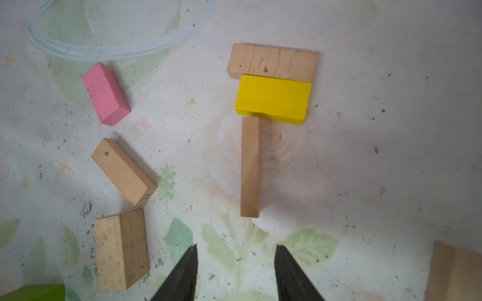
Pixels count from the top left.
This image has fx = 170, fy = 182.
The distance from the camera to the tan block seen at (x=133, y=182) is 165 mm.
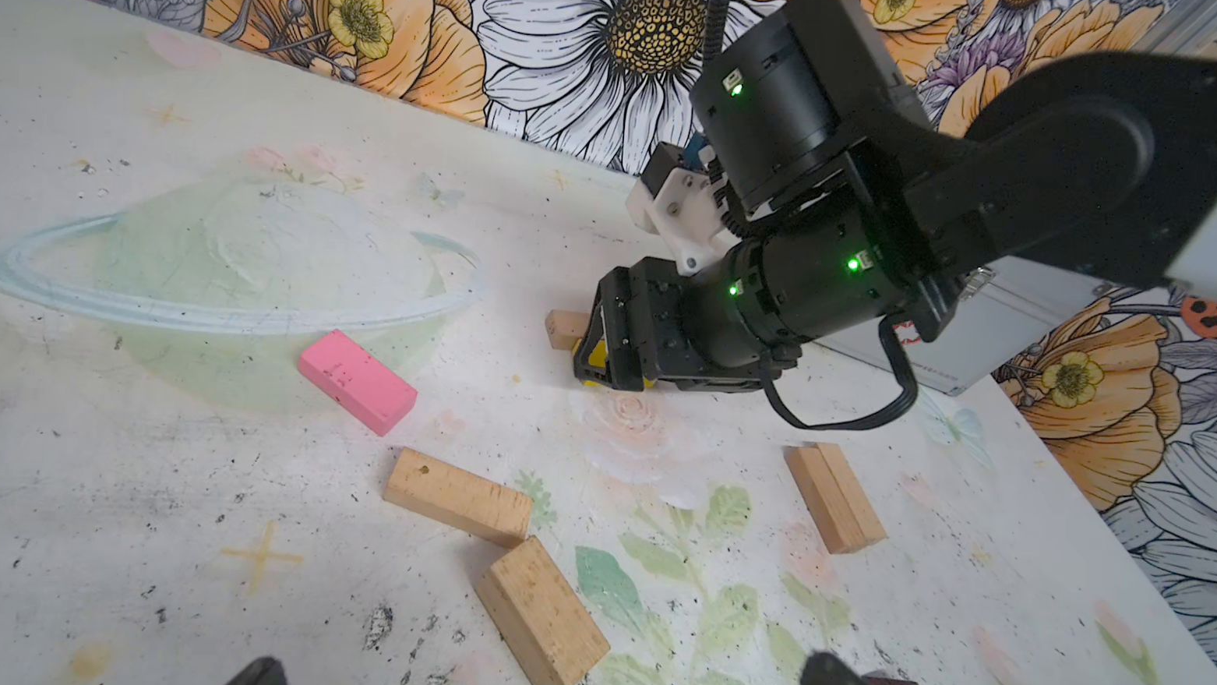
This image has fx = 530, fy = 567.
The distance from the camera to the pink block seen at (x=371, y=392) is 289 mm.
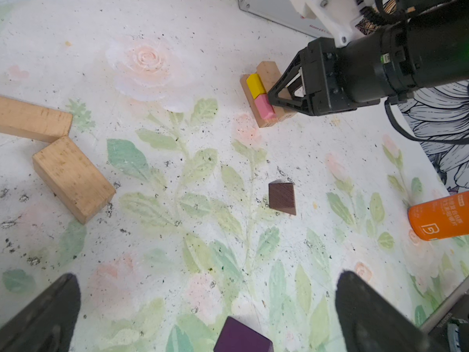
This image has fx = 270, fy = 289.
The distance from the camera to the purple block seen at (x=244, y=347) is 219 mm.
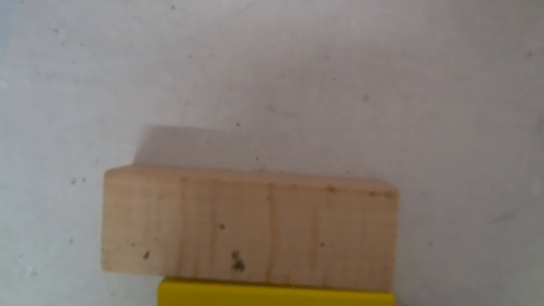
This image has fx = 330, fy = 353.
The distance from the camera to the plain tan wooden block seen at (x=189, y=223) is 84 mm.
